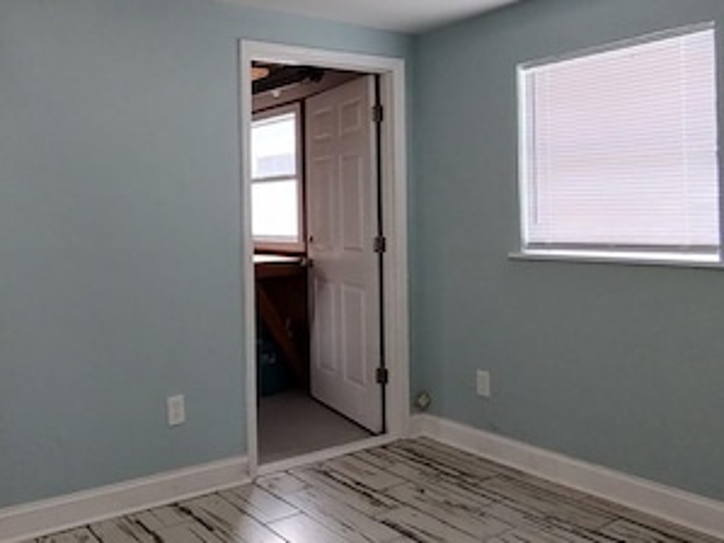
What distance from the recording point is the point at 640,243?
3.01m

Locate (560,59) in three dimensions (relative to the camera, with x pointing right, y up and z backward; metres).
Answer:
(0.88, 0.98, -3.13)

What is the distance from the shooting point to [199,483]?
3021mm

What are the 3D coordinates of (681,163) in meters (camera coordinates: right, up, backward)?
(1.24, 0.45, -2.83)

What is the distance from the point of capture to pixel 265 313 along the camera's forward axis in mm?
4581

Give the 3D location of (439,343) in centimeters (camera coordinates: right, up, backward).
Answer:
(39, -37, -378)

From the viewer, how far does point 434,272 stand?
3785 mm

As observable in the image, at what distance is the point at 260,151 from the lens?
18.0 ft

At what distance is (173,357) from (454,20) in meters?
2.22

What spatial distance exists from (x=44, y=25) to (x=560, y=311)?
2557mm

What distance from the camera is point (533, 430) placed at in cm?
338

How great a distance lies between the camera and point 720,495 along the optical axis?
2.79m

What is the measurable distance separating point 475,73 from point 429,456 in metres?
1.97

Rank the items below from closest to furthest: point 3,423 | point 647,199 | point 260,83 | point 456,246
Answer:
1. point 3,423
2. point 647,199
3. point 456,246
4. point 260,83

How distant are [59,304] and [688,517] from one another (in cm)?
259

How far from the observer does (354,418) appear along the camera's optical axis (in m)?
4.07

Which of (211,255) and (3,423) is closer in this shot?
(3,423)

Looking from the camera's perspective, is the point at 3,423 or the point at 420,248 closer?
the point at 3,423

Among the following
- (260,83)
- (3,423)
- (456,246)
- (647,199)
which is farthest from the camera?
(260,83)

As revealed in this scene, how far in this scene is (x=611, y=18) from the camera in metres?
2.92

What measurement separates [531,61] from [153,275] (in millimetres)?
2020

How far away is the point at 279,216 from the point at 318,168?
3.77 feet

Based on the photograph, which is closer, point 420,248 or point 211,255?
point 211,255
